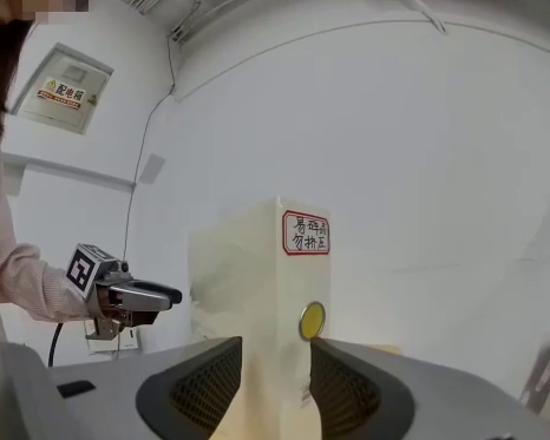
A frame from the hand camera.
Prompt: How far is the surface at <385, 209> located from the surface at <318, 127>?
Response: 0.361 m

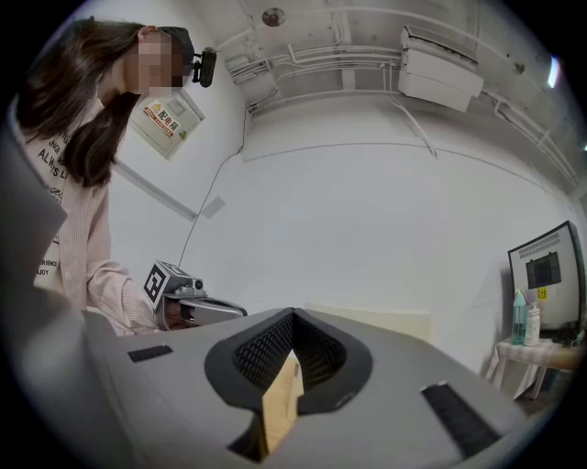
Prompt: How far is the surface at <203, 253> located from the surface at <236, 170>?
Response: 0.720 m

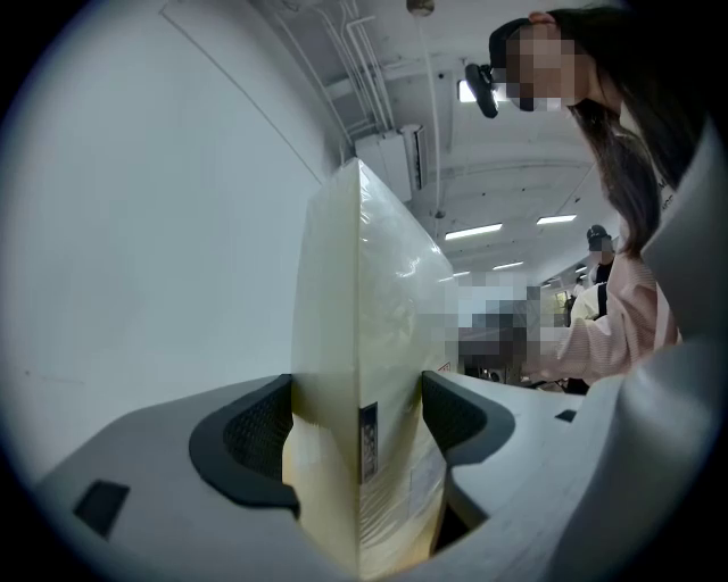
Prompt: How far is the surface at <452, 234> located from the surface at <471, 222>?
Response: 1.398 m

